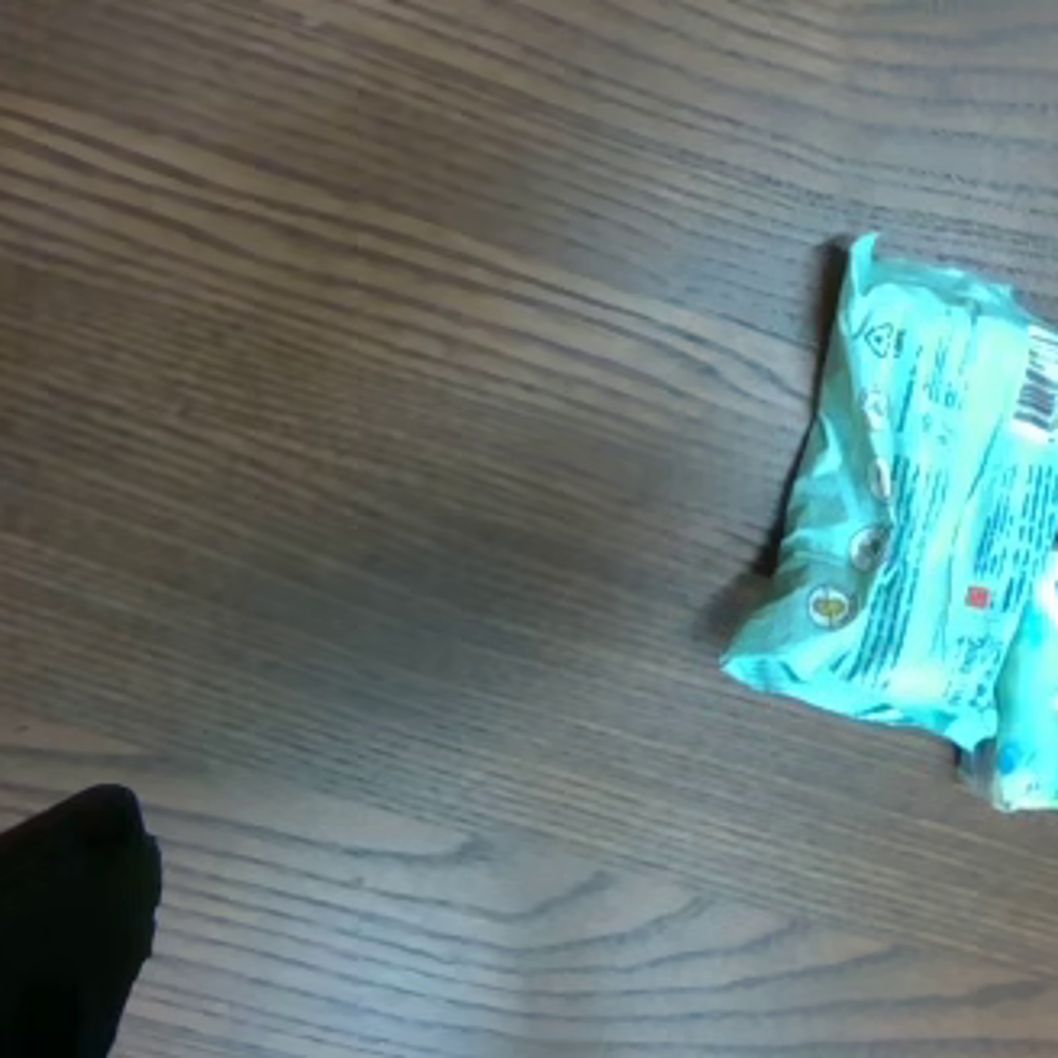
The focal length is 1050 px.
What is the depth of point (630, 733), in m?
0.302
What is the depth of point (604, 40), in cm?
27.3
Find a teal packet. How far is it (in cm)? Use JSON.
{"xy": [959, 385], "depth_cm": 26.9}
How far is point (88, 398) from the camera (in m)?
0.277
